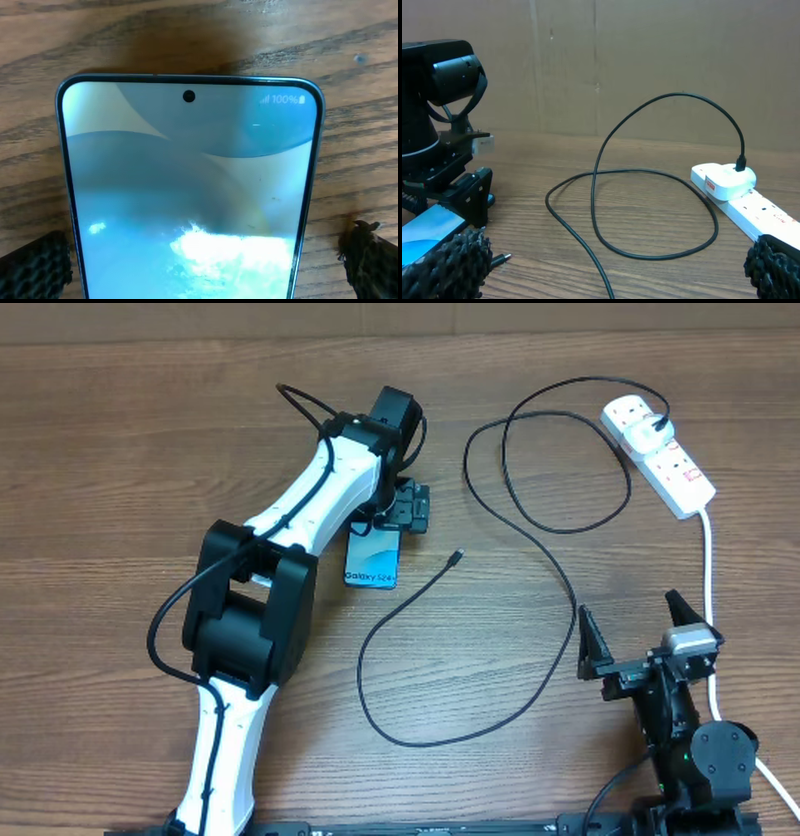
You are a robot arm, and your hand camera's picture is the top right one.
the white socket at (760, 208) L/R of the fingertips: right
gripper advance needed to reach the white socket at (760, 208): 9 in
